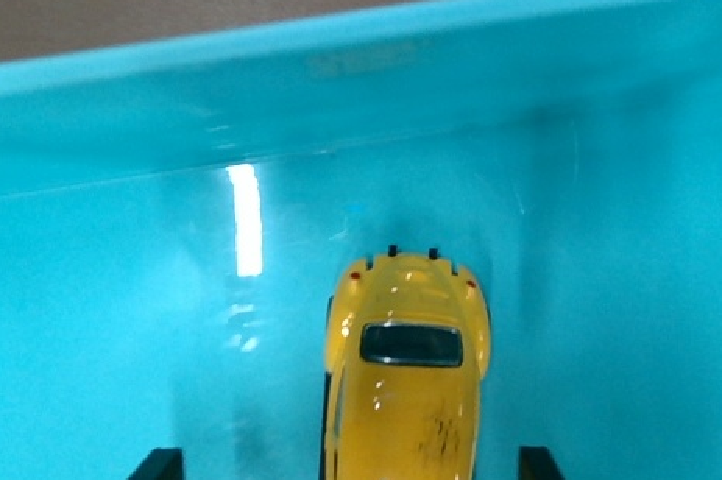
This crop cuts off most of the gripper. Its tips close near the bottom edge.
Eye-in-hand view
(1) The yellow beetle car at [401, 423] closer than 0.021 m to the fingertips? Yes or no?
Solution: no
